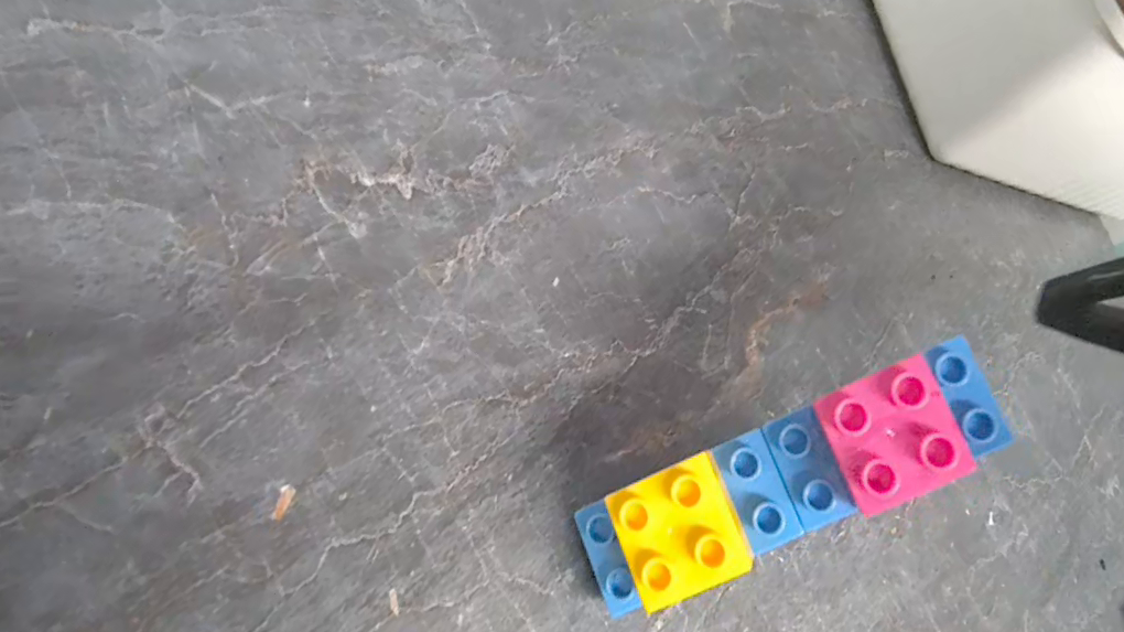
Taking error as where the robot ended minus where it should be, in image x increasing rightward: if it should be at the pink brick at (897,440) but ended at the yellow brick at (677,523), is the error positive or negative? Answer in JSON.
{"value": "negative"}
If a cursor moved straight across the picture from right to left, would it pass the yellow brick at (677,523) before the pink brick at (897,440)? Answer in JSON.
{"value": "no"}
